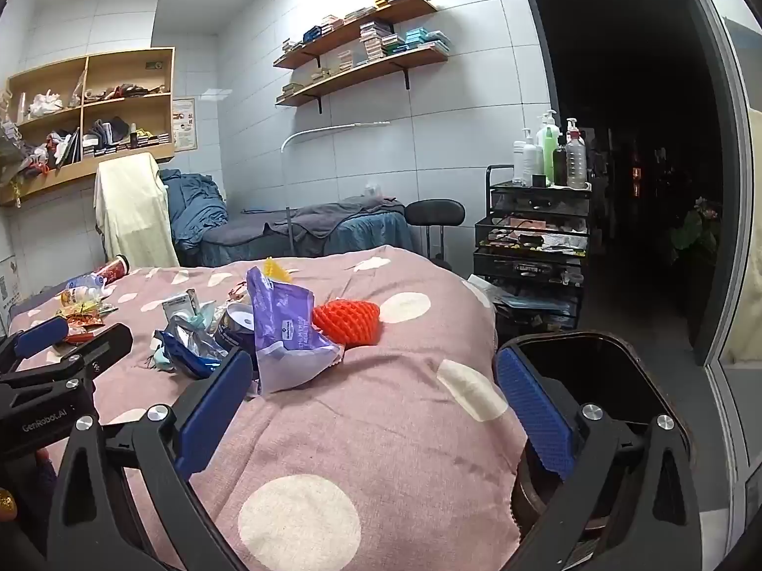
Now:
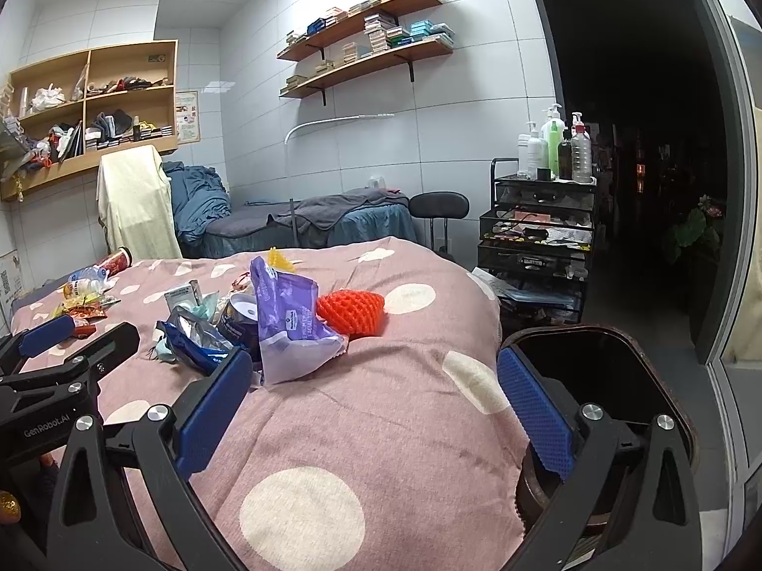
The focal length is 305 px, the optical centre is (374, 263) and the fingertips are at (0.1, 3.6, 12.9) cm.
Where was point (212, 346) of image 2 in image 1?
[210, 355]
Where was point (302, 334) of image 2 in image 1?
[298, 344]
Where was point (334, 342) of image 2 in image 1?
[330, 352]
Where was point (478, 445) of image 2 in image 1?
[473, 451]
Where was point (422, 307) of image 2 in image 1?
[417, 316]
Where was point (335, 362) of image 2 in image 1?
[331, 371]
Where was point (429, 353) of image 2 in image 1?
[424, 362]
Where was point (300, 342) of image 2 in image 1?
[296, 352]
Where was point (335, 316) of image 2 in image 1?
[331, 325]
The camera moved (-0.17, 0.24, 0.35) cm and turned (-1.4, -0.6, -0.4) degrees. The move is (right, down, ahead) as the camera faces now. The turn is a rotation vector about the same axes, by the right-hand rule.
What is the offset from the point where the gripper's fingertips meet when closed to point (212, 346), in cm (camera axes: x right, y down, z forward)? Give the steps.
In image 1: (210, 355)
Lens distortion: too large to triangulate
Depth by eye ≈ 24.7 cm
Right of the camera ≈ -15.0 cm
Down from the camera ≈ 7.7 cm
Offset = (right, down, depth) − fingertips = (-15.0, 7.7, 24.7) − (0.1, 3.6, 12.9) = (-15.1, 4.1, 11.8) cm
Between the fingers? no
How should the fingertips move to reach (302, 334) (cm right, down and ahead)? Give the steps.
In image 1: (298, 344)
Lens distortion: small
With the camera's turn undone = (298, 344) rotated by (1.4, 0.6, 0.4) degrees = (301, 335)
Shift in x = 301 − 302 = -1 px, too small to triangulate
Depth by eye ≈ 24.0 cm
Right of the camera ≈ -5.9 cm
Down from the camera ≈ 5.8 cm
Offset = (right, down, depth) − fingertips = (-5.9, 5.8, 24.0) − (0.1, 3.6, 12.9) = (-6.0, 2.2, 11.1) cm
Between the fingers? no
